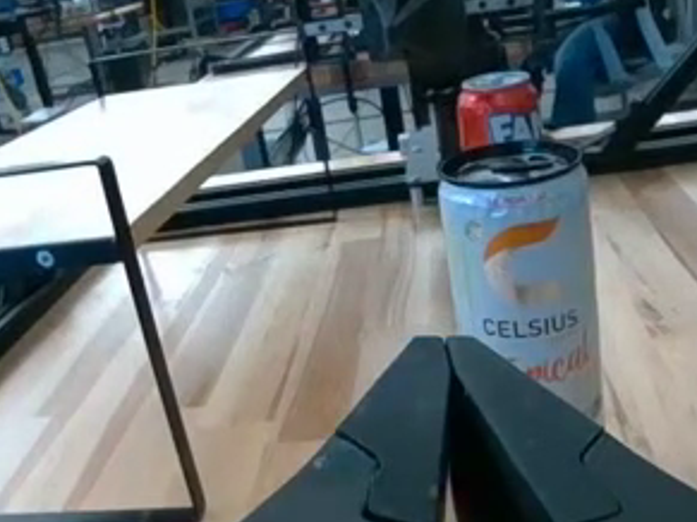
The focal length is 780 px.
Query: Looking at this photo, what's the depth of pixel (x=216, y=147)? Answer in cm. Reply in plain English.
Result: Along the camera's viewing axis, pixel (x=216, y=147) is 45 cm out.
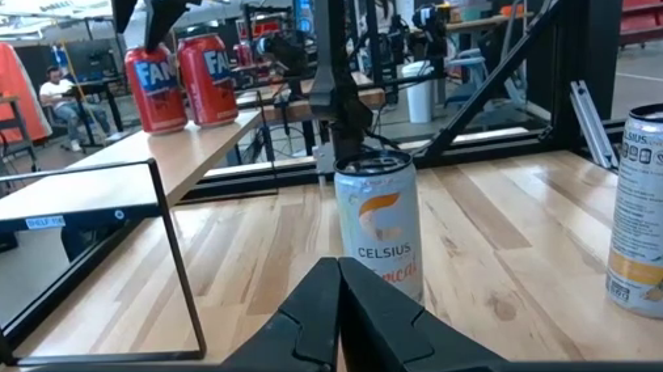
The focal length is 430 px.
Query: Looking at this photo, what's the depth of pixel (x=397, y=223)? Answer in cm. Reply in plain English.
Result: Along the camera's viewing axis, pixel (x=397, y=223) is 30 cm out.
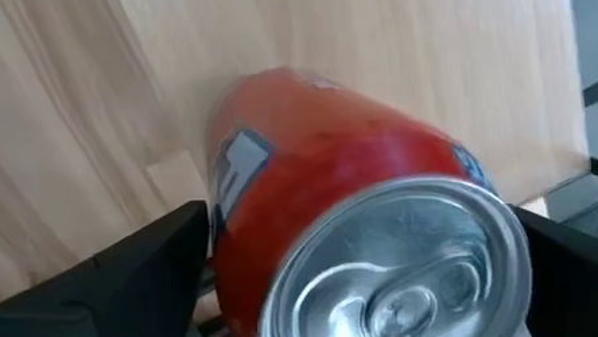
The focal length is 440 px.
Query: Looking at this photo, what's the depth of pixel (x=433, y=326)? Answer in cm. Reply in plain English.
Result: Along the camera's viewing axis, pixel (x=433, y=326) is 9 cm out.
